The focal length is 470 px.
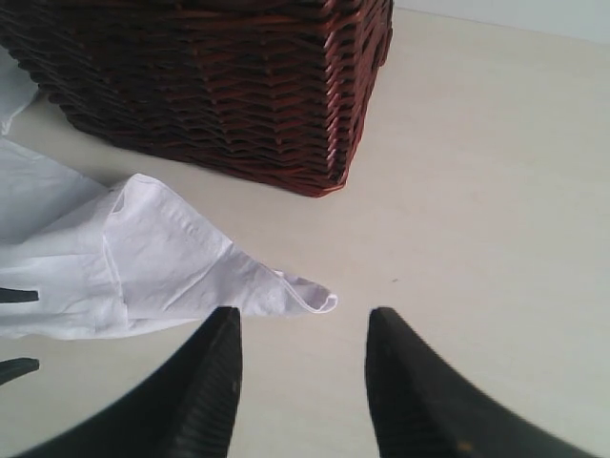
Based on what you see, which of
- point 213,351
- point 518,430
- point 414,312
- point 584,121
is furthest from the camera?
point 584,121

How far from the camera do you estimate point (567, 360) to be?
36.1 centimetres

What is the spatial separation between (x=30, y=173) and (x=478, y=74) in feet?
1.483

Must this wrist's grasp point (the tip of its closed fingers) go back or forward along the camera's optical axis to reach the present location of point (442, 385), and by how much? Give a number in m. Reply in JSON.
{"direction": "back", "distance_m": 0.039}

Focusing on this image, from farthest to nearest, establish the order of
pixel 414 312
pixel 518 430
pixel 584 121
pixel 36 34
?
pixel 584 121, pixel 414 312, pixel 36 34, pixel 518 430

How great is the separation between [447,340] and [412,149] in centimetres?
17.6

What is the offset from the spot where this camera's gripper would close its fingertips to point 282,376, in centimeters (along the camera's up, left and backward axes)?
(-9.6, 1.7, -24.8)

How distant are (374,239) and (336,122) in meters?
0.121

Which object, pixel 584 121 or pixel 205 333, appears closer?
pixel 205 333

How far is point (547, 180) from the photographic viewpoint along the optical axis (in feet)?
1.388

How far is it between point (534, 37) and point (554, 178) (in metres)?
0.166

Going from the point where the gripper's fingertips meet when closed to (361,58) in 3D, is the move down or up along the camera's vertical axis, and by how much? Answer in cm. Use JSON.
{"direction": "up", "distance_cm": 13.1}

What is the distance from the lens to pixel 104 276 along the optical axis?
0.410 meters

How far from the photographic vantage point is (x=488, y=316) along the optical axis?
37.8 cm

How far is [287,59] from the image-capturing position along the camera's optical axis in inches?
10.82

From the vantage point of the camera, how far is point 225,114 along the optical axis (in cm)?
34.7

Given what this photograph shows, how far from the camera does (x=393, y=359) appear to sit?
0.093m

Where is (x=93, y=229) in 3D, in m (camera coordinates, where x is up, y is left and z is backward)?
(-0.017, 0.189, -0.428)

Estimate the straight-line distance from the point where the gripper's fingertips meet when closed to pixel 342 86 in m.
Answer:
0.215

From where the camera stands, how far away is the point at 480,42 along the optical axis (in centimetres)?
49.4

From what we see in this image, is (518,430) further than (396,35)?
No

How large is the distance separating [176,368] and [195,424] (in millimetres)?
14

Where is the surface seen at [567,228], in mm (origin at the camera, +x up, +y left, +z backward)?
(-15, -225, -403)

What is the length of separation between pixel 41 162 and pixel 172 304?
7.98 inches

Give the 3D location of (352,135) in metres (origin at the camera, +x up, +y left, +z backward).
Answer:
(0.058, -0.039, -0.367)

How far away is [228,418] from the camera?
0.102 meters
